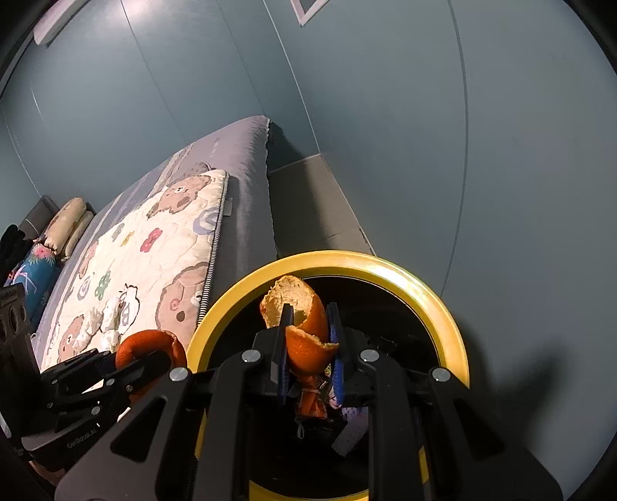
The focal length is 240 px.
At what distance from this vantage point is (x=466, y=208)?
22.7 centimetres

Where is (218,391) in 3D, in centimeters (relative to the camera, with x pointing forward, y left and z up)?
(6.0, 2.8, -4.4)

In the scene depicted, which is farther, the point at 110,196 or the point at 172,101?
the point at 110,196

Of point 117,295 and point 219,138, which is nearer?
point 117,295

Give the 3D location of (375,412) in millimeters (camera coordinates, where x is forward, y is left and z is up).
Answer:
(55, -19, -47)

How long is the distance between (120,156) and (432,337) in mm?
2120

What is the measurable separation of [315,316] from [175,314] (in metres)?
0.290

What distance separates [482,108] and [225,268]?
0.430m

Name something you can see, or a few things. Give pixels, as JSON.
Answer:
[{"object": "bin", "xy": [316, 401]}]

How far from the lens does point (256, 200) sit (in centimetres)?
66.7

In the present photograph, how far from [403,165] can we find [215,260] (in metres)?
0.367

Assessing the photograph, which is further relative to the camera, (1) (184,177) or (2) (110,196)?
(2) (110,196)

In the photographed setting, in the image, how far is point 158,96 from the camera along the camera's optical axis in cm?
111.4

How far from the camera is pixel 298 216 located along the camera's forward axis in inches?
49.11

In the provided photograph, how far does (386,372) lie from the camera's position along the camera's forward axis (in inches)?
2.72

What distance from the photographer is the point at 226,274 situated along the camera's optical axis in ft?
1.304

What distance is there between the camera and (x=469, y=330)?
285 mm

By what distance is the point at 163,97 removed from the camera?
113.3cm
